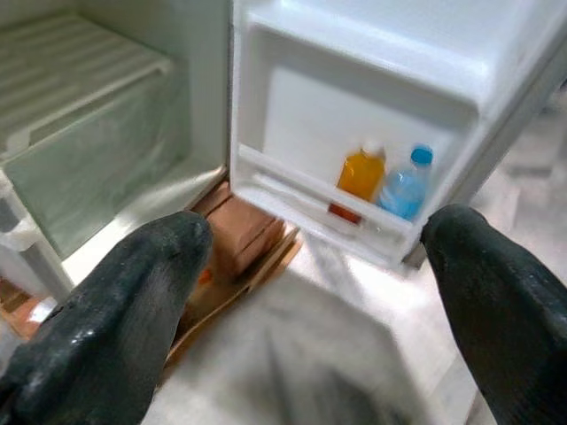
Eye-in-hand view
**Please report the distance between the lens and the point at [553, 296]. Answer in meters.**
0.063 m

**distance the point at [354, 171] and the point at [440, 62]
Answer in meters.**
0.166 m

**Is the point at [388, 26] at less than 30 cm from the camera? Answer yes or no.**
no

